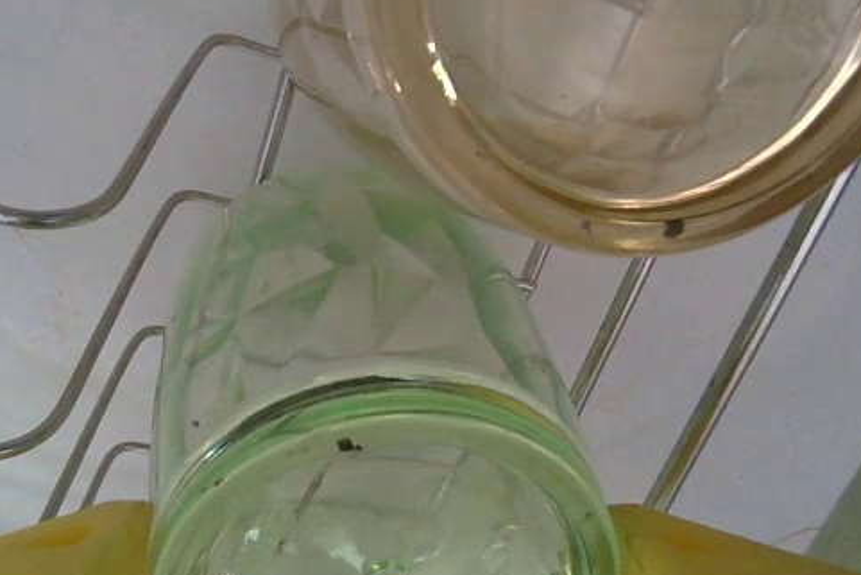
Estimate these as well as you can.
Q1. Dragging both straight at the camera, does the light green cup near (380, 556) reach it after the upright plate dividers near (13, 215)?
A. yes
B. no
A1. B. no

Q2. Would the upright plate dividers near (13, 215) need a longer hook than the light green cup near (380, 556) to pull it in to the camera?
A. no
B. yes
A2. B. yes

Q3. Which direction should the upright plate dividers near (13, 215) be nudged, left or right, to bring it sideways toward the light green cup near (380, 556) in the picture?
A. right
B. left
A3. A. right

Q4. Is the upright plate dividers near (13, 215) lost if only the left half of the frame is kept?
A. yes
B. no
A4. B. no

